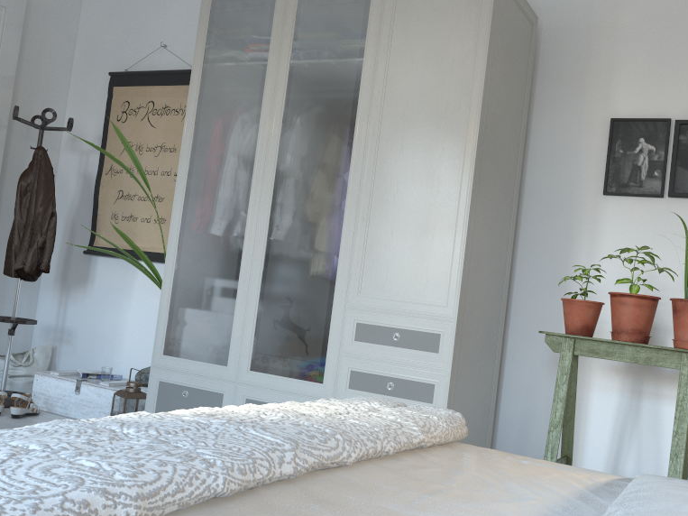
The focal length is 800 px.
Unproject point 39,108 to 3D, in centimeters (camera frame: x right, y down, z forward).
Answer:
(-189, -92, 497)

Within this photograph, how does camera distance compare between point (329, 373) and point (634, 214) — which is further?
point (634, 214)

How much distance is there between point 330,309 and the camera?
621 cm

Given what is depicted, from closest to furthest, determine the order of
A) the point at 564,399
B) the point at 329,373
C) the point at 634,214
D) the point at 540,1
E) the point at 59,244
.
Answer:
the point at 564,399
the point at 329,373
the point at 634,214
the point at 540,1
the point at 59,244

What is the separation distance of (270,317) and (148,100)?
199cm

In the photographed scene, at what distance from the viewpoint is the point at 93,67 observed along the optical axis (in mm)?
5079

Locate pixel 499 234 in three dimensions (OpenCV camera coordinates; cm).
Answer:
(66, -10, 339)

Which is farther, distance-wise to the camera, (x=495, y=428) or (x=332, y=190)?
(x=332, y=190)

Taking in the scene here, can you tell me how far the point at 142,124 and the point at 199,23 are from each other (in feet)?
3.99

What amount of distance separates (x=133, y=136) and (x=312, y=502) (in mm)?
4199

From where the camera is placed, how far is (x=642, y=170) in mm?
3441

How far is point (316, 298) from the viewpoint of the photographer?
6.02 metres

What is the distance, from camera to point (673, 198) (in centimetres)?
338

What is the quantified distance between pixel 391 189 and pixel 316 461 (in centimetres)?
221

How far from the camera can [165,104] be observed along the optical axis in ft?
15.5

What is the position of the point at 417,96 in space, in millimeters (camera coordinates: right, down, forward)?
(294, -644, 3172)

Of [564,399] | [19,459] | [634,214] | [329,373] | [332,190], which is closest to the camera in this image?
[19,459]

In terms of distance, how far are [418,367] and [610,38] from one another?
1.76 meters

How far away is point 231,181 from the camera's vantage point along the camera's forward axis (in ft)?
20.1

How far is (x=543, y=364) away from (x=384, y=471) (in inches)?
100

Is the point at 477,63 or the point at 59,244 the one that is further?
the point at 59,244

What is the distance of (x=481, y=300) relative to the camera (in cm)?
325

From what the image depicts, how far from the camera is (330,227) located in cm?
583
